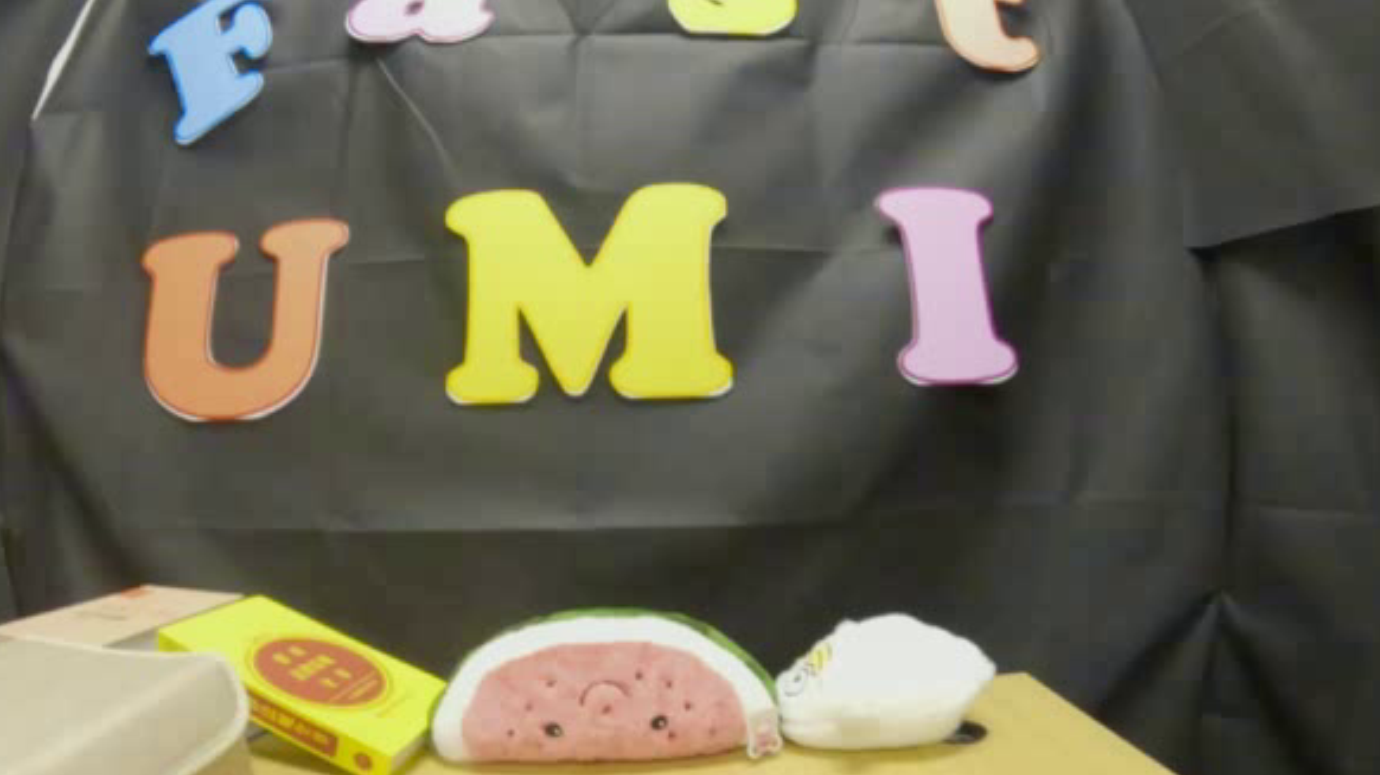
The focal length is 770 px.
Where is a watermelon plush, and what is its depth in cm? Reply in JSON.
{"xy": [605, 681], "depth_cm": 60.8}
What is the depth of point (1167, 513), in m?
0.890
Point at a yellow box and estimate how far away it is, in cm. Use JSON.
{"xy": [340, 700], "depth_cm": 60.6}
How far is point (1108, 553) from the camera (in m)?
0.913
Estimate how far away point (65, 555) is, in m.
0.902
